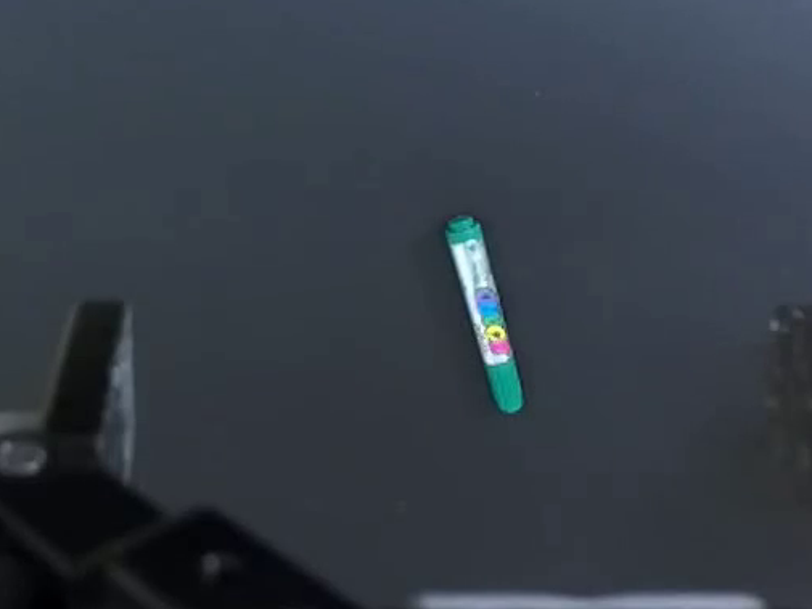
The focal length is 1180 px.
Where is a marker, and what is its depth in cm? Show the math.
Location: (465, 237)
Endpoints: (458, 216), (513, 412)
Size in pixels = √((513 − 458)² + (412 − 216)²) = 204 px
Actual size ≈ 12.1 cm
Depth = focal length × actual size ÷ size in pixels = 1180 × 12.1 ÷ 204 = 70.0 cm
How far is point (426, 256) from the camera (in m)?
0.680
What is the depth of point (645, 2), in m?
0.610
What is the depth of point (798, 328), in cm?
15.8
